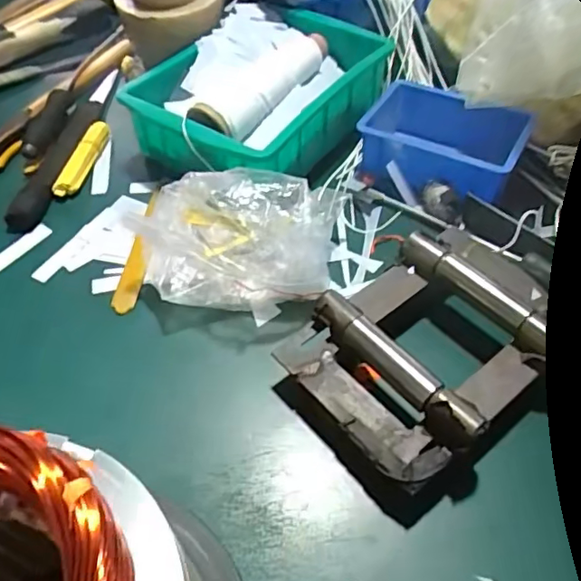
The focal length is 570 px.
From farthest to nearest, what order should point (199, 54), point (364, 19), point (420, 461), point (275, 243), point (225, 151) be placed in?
point (364, 19), point (199, 54), point (225, 151), point (275, 243), point (420, 461)

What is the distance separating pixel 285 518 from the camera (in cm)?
36.0

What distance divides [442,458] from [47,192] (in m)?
0.43

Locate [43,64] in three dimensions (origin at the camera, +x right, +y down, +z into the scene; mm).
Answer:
(-294, -270, 684)

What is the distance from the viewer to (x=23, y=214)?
1.704 ft

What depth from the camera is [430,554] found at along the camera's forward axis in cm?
34.4

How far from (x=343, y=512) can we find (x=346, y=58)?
1.554 ft

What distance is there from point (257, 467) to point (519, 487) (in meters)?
0.17

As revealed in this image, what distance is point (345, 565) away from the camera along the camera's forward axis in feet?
1.12

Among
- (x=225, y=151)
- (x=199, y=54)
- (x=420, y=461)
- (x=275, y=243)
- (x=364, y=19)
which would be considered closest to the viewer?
(x=420, y=461)

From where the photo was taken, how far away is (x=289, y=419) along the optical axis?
0.40 m

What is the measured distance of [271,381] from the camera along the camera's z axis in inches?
16.62

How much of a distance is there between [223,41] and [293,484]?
440mm

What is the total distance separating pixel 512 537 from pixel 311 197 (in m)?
0.29

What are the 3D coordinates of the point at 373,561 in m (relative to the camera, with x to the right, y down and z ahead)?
(0.049, 0.162, 0.342)

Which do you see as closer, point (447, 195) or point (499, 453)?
point (499, 453)

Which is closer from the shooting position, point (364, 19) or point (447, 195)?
point (447, 195)

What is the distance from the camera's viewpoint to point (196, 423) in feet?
1.35

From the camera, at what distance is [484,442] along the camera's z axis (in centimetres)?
38.1

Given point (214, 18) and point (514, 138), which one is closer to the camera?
point (514, 138)

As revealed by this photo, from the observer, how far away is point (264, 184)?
1.523 feet

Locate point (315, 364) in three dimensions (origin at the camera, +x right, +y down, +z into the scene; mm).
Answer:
(17, 51, 394)

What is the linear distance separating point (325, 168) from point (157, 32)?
0.813 feet
